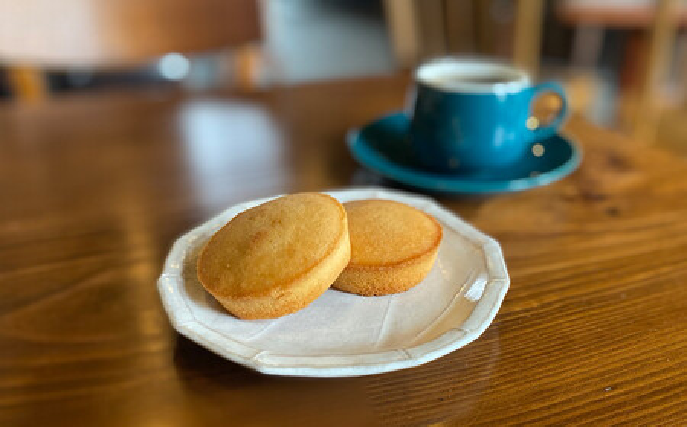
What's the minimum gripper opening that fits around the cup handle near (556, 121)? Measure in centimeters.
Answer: 2.3 cm
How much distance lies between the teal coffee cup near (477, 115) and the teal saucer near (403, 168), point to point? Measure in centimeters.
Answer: 5.9 cm
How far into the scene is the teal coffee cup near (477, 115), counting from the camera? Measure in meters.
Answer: 0.540 m
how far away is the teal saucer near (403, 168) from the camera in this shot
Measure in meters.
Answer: 0.564 m
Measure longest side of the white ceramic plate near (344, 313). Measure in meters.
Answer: 0.154 m
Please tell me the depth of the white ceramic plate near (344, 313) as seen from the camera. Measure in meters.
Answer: 0.415 m
